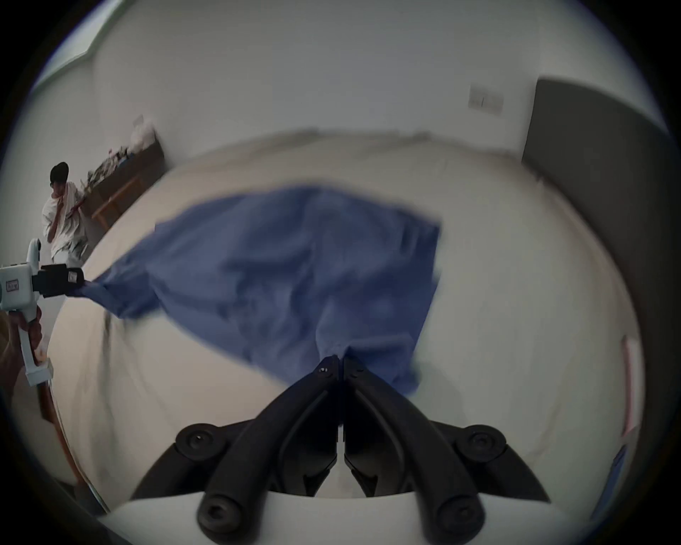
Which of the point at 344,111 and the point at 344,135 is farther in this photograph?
the point at 344,111

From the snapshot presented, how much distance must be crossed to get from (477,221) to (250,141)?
0.911 m

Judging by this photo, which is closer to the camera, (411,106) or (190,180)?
(190,180)

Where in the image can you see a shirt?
[294,264]

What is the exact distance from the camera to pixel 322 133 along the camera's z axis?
62.4 centimetres

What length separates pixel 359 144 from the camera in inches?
19.77

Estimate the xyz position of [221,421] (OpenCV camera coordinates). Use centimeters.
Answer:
(-10.7, 13.2, 12.8)

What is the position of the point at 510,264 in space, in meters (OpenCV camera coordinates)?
(0.222, -0.012, 0.203)

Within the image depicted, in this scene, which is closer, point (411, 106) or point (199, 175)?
point (199, 175)

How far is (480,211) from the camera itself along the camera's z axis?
0.274 metres

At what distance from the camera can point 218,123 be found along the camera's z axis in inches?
31.19

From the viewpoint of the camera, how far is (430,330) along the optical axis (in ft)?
0.554

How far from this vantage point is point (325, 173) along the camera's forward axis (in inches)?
15.17

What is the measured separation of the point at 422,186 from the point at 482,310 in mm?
252

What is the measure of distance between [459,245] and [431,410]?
0.198 meters

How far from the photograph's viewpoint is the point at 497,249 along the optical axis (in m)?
0.220

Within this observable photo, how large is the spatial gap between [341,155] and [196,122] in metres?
1.101

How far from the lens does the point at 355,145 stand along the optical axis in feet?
1.645
